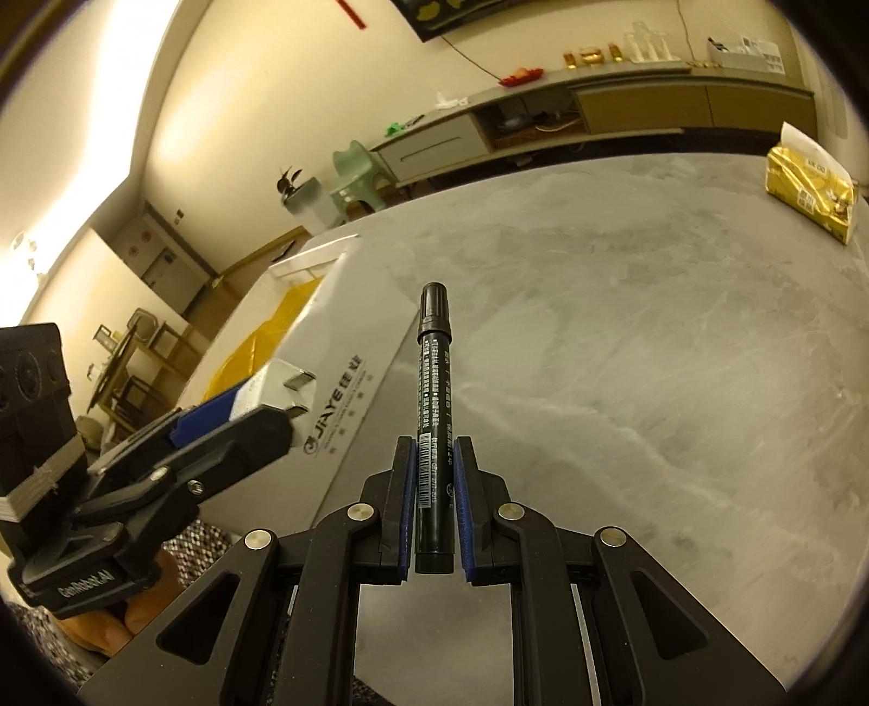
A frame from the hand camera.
Edge to edge, the black marker pen located at (433,402) spans 1.3 cm.
The photo places the black marker pen located at (433,402) at a depth of 13.2 cm.
Measured from the camera, the charger located at (277,389) is 11.2 cm away.
